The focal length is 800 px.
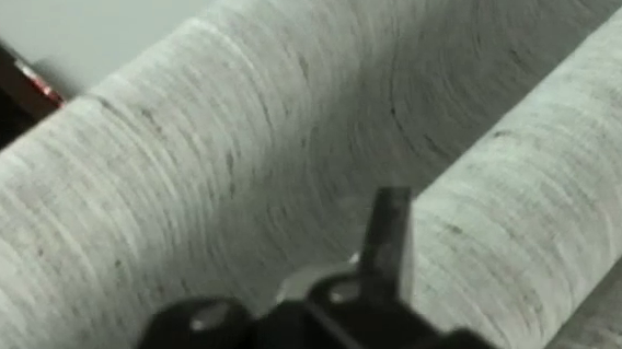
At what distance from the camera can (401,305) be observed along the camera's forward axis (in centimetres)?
11.7

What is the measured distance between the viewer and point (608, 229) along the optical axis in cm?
20.3

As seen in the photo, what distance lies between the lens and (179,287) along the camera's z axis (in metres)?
0.251

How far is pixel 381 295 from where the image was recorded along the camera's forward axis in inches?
4.73

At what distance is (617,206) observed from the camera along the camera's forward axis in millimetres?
205

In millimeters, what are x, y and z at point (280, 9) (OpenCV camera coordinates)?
(-10, -55, 269)

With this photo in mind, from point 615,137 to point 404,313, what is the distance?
12.0 centimetres

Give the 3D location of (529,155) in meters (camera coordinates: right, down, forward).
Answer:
(0.057, -0.005, 0.205)

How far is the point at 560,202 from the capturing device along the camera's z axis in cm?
19.8

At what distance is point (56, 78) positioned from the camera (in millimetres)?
2093

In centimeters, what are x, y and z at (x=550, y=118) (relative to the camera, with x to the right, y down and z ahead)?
(6.5, -1.5, 21.4)

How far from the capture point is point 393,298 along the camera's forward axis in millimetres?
121

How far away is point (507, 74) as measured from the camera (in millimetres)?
335
